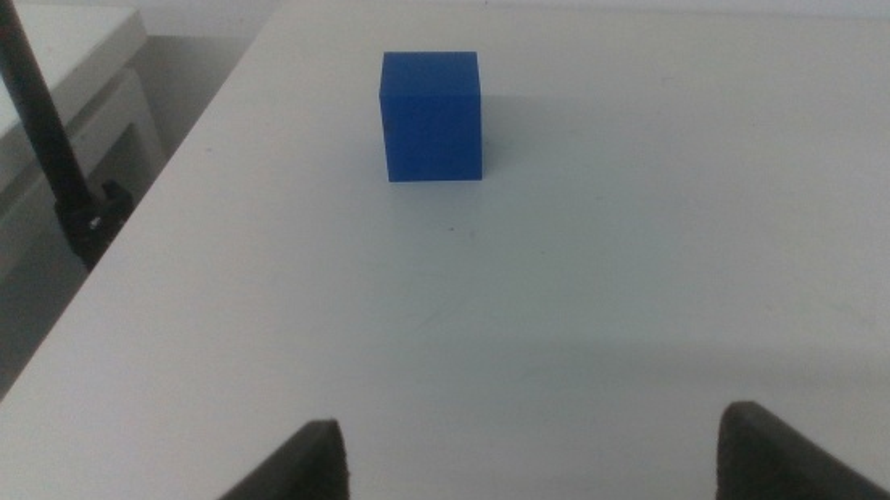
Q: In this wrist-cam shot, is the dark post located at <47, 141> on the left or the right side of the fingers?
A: Left.
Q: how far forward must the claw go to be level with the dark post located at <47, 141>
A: 0.335 metres.
